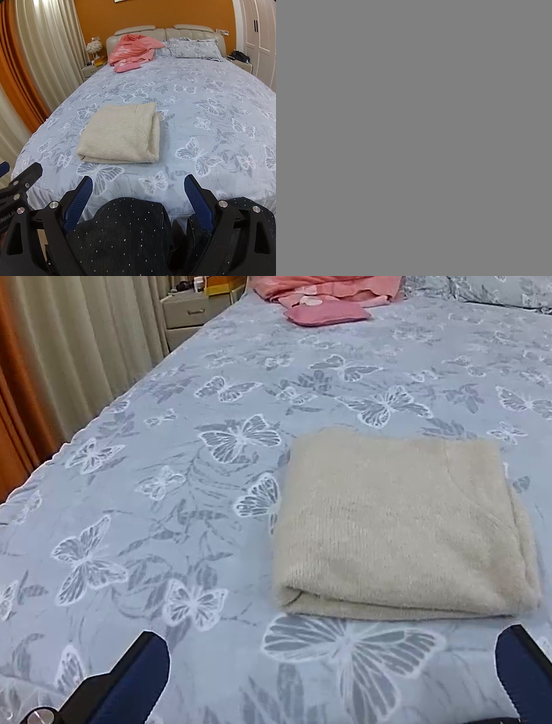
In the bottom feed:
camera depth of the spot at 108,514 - 0.521 m
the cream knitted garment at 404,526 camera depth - 0.345 m
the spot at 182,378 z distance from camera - 0.879 m
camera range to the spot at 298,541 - 0.346 m
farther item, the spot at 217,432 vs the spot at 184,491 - The spot at 217,432
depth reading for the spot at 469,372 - 0.762 m
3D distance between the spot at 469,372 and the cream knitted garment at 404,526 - 0.593 m
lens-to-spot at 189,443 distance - 0.635 m
